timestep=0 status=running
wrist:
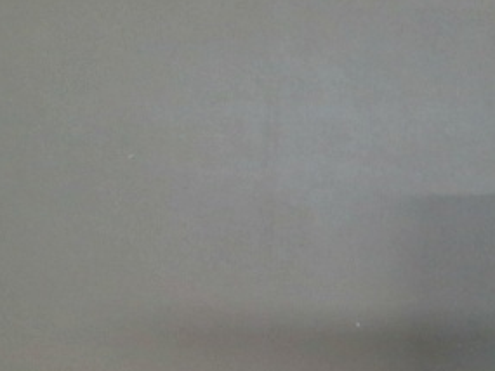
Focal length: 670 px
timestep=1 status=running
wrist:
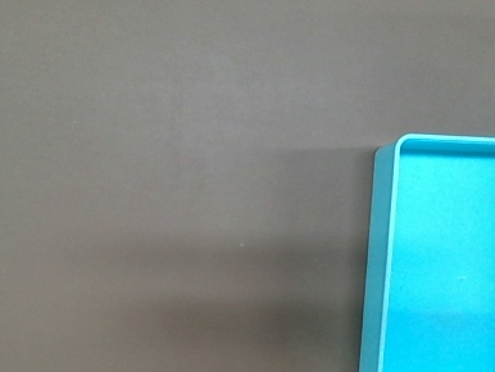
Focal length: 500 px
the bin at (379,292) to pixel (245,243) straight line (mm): 160
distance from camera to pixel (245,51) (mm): 566
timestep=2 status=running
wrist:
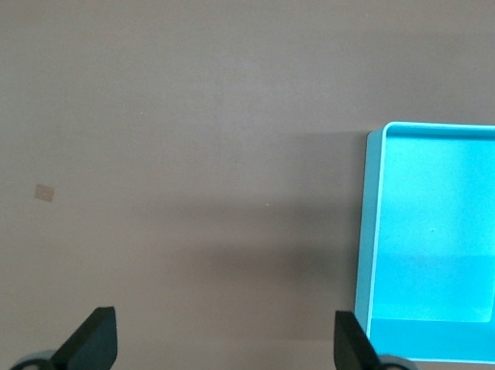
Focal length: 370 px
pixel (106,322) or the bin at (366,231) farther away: bin at (366,231)
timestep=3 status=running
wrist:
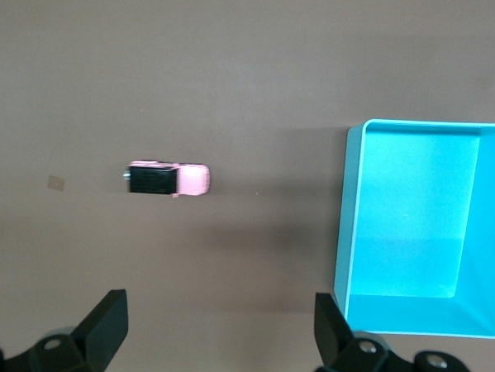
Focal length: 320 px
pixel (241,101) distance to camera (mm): 528
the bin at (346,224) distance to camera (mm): 509
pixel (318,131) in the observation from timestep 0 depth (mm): 566
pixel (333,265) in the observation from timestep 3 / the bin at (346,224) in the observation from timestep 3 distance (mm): 105
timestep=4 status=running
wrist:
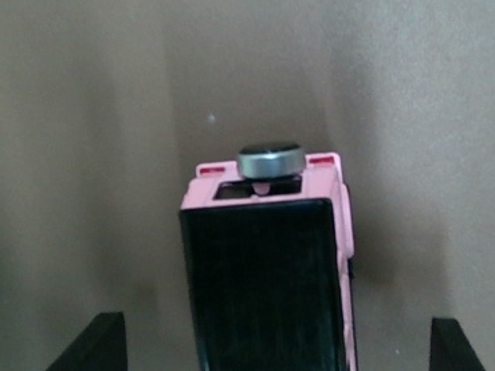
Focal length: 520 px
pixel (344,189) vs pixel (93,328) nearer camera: pixel (93,328)
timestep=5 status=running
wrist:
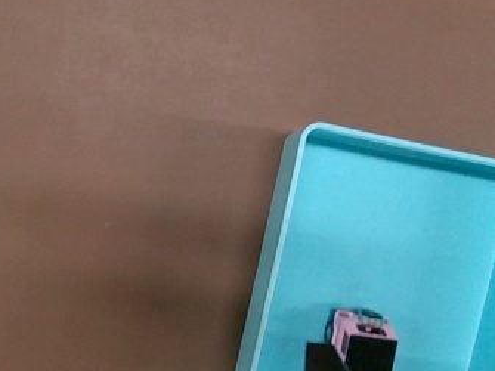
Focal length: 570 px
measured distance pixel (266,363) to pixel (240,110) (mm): 241
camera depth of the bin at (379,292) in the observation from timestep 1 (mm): 513
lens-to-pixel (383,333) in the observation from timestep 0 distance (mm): 553
